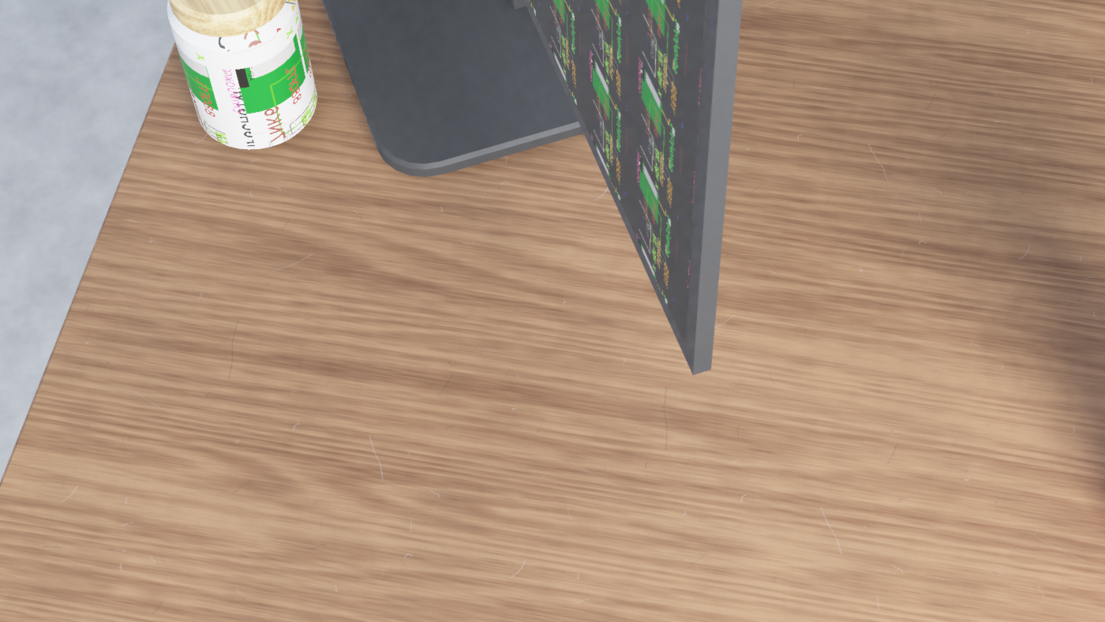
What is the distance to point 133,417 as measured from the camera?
84.5 cm

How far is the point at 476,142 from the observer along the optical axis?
0.912 metres

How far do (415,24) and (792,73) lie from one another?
19.4 centimetres

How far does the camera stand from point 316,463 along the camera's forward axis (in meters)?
0.830

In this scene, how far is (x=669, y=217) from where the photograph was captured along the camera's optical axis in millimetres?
718

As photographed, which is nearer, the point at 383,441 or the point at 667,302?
the point at 667,302

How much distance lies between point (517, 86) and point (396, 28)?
74 mm

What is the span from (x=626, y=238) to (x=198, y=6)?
0.742ft

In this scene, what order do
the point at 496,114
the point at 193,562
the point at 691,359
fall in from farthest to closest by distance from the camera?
the point at 496,114 > the point at 193,562 > the point at 691,359

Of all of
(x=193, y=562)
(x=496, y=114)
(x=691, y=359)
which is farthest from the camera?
(x=496, y=114)

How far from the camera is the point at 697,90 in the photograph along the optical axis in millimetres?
626

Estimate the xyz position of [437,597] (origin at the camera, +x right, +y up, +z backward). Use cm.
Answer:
(-4.9, -12.2, -79.3)

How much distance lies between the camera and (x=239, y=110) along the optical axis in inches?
35.19

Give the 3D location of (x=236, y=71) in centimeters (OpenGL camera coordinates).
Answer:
(-14.7, 11.2, -87.0)

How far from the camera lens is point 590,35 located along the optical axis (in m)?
0.758

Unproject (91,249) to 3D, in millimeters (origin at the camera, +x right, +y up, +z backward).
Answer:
(-494, 66, -1995)

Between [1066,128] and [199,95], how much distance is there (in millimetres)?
425

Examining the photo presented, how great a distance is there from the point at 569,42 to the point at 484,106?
131mm

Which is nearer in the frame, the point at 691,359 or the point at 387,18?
the point at 691,359

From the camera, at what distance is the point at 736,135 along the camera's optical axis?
923 millimetres

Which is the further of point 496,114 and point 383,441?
point 496,114

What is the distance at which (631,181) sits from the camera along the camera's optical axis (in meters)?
0.764

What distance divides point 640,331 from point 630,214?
0.093 m
